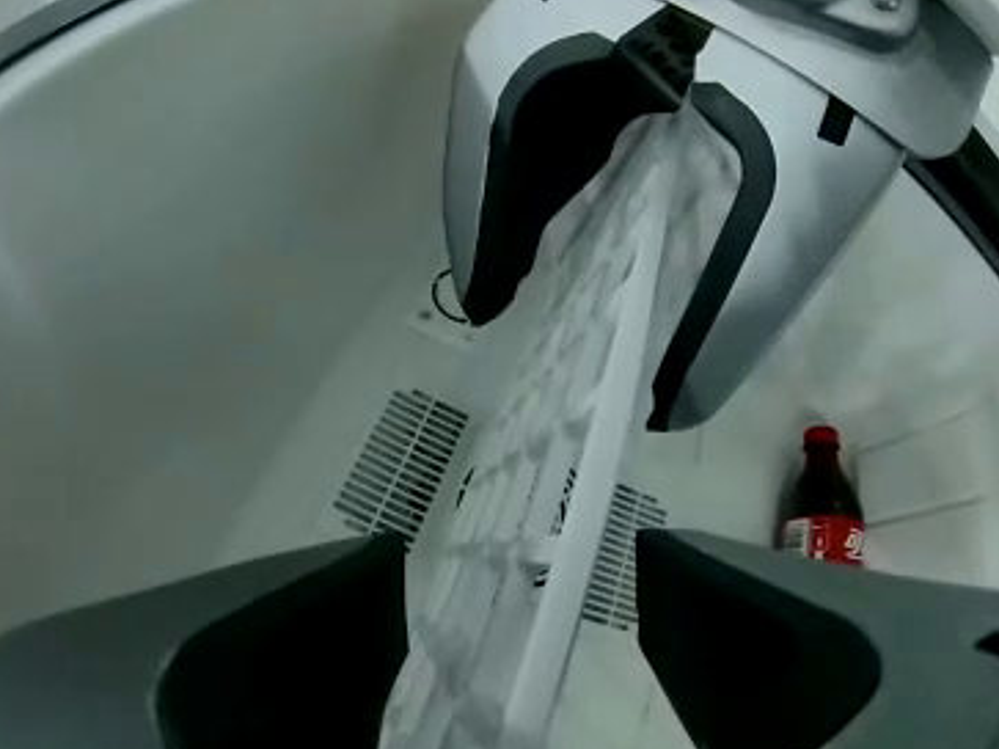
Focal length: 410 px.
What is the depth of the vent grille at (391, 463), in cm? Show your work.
Actual size: about 4.8 cm
Opposite edges: (361, 448), (437, 486)
Size in pixels = sqrt((437 - 361)^2 + (486 - 448)^2) = 85 px
Depth = focal length * actual size / size in pixels = 410 * 4.8 / 85 = 23.2 cm
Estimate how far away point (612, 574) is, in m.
0.234
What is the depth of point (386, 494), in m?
0.213
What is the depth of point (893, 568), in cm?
21.6
